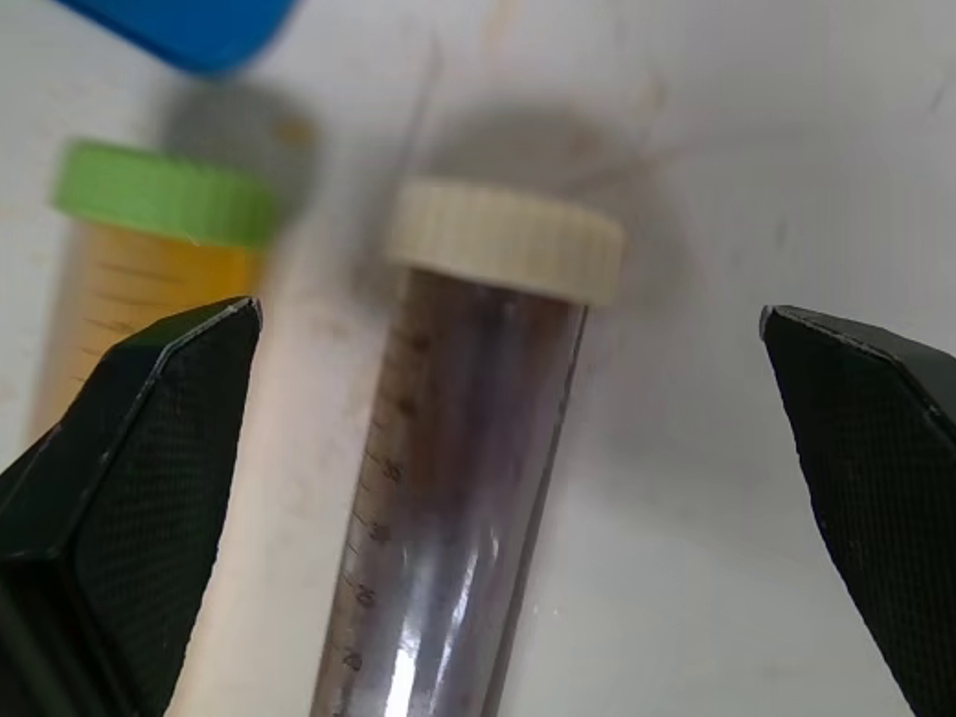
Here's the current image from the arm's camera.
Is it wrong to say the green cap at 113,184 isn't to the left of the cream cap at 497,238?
yes
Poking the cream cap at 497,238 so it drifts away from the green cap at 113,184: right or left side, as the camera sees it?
left
